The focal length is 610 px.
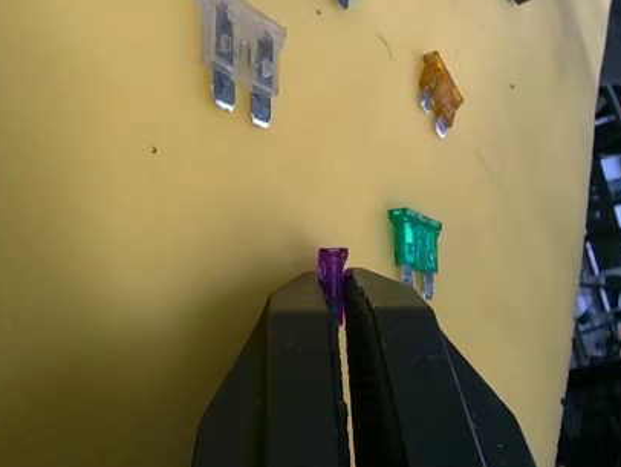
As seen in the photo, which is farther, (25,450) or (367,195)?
(367,195)

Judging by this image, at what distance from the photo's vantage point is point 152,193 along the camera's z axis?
0.08 metres

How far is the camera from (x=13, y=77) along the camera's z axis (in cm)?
6.6

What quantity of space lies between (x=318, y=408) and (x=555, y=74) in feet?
1.03

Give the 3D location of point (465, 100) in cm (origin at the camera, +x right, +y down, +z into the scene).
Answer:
(4.9, -4.2, 19.3)

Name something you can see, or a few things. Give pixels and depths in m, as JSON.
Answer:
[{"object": "tiny purple fuse", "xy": [332, 270], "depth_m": 0.098}]

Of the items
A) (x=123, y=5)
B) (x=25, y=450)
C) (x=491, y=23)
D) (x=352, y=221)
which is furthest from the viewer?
(x=491, y=23)

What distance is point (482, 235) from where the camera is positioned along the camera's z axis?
0.18 meters

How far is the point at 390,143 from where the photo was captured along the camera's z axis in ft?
0.47

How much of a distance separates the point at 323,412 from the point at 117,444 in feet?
0.08

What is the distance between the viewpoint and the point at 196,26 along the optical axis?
94mm

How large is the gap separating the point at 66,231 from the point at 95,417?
0.02m

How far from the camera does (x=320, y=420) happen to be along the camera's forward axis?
0.06 metres

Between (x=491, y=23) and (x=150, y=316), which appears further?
(x=491, y=23)

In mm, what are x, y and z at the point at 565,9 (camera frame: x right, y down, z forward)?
(164, -145, 398)

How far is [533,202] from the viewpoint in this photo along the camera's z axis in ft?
0.78

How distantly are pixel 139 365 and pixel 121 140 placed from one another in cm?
2.9

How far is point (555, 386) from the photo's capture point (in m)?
0.21
